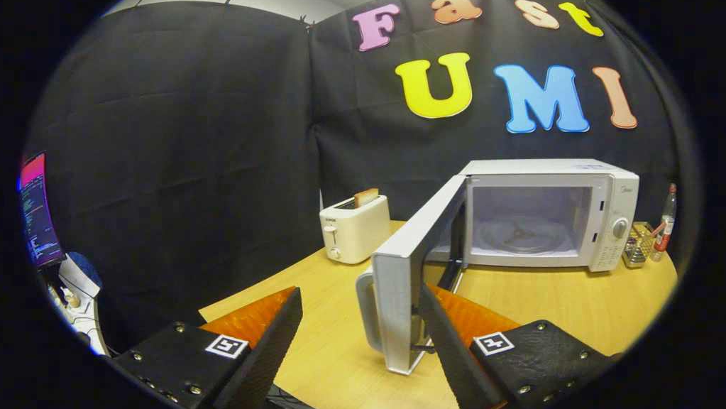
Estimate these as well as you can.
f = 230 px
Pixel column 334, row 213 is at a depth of fifty-eight centimetres.
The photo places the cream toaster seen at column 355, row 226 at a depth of fifty-eight centimetres.
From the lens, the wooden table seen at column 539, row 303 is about twenty-nine centimetres away.
